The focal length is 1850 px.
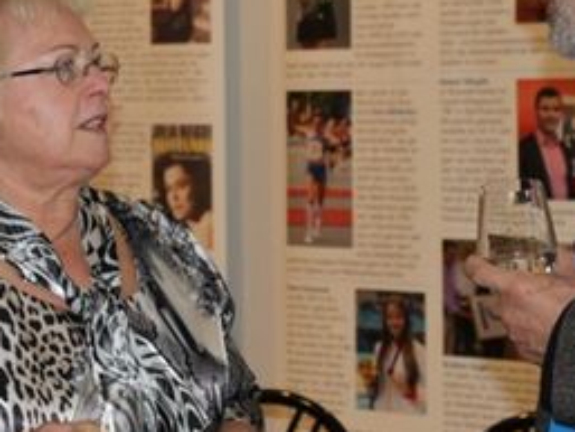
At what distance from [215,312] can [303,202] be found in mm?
2747

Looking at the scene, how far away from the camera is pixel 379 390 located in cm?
517

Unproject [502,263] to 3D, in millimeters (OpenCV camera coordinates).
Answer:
(244, 53, 2115)

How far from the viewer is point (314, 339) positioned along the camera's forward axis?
17.4 feet

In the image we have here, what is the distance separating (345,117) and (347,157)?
114 mm

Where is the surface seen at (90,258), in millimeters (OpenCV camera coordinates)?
(-270, 58, 2536)

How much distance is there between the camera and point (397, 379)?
5.13m

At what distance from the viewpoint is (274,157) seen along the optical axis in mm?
5436

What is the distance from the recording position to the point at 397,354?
5135 mm

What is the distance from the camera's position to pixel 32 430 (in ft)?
7.35

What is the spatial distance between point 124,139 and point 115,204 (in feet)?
9.81

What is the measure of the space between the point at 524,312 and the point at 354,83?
321cm

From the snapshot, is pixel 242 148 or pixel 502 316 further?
pixel 242 148

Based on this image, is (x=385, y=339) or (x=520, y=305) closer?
(x=520, y=305)

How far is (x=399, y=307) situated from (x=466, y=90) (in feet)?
2.07

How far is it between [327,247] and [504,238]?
3169mm

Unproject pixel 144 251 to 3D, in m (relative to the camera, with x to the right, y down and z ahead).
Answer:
(-0.20, 0.05, 2.61)

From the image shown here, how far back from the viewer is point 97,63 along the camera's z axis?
8.49ft

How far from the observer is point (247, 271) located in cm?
555

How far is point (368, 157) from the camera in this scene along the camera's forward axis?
5210mm

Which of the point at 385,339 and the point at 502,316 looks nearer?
the point at 502,316
